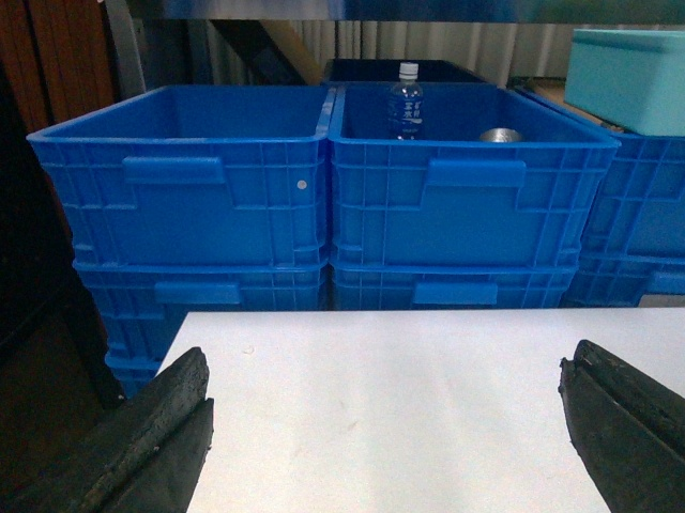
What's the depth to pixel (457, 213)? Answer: 495 millimetres
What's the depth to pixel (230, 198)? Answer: 471 millimetres
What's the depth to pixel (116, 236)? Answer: 503 millimetres
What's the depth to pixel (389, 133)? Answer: 784 millimetres
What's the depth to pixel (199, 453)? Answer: 95 millimetres
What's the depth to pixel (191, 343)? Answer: 484 millimetres
